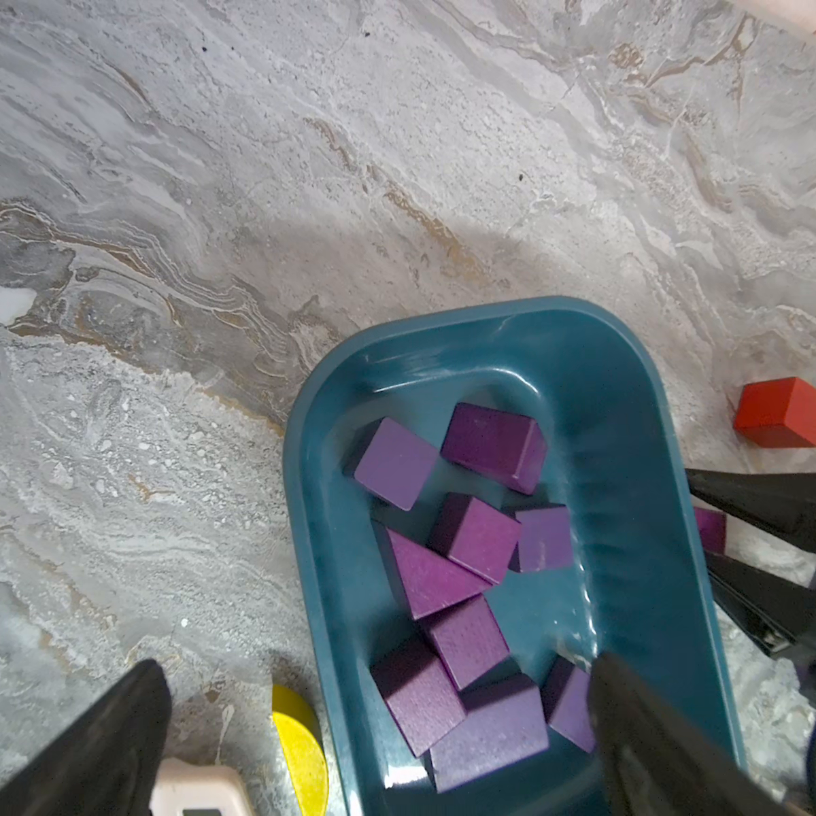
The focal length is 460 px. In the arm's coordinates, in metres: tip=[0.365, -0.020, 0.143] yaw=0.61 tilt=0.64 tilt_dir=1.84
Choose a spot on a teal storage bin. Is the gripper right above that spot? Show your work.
Teal storage bin: pixel (302, 496)
Where the gripper would land: (332, 597)
Gap right in the picture ≈ -0.011 m
Gap up in the picture ≈ 0.032 m
Picture right, in the arm's axes = (cos(yaw), sin(yaw)) = (cos(0.61), sin(0.61)) = (0.820, 0.573)
Picture up, in the arm's axes = (-sin(yaw), cos(yaw)) = (-0.573, 0.820)
Move = gap right × picture right + gap up × picture up = -0.011 × (0.820, 0.573) + 0.032 × (-0.573, 0.820) = (-0.027, 0.020) m
New position = tip + move = (0.365, -0.020) + (-0.027, 0.020) = (0.338, 0.000) m
Distance to move = √((-0.027)² + 0.020²) = 0.034 m
Lined up (within 0.02 m)? 0.034 ≥ 0.02, so no
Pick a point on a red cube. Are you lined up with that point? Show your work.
Red cube: pixel (783, 423)
Where the gripper would land: (332, 597)
Gap right in the picture ≈ 0.257 m
Gap up in the picture ≈ 0.067 m
Picture right, in the arm's axes = (cos(yaw), sin(yaw)) = (cos(0.61), sin(0.61)) = (0.820, 0.573)
Picture up, in the arm's axes = (-sin(yaw), cos(yaw)) = (-0.573, 0.820)
Move = gap right × picture right + gap up × picture up = 0.257 × (0.820, 0.573) + 0.067 × (-0.573, 0.820) = (0.172, 0.202) m
New position = tip + move = (0.365, -0.020) + (0.172, 0.202) = (0.537, 0.182) m
Distance to move = √(0.172² + 0.202²) = 0.265 m
Lined up (within 0.02 m)? 0.265 ≥ 0.02, so no
